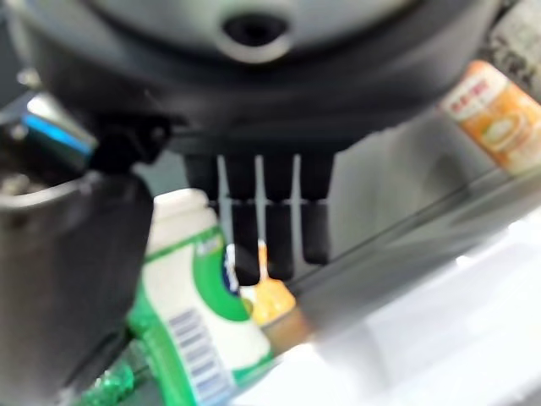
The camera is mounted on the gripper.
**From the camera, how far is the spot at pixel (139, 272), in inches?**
The spot at pixel (139, 272) sits about 3.2 inches away.

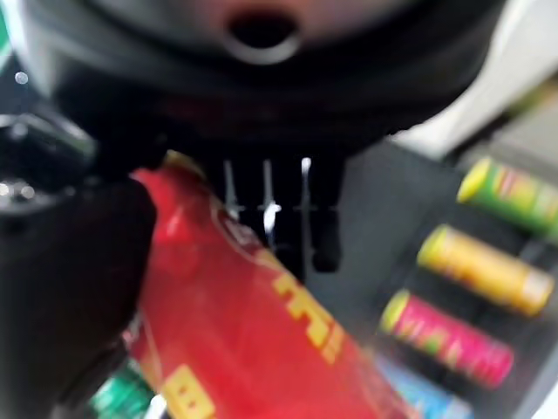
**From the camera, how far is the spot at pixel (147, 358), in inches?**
The spot at pixel (147, 358) sits about 3.1 inches away.

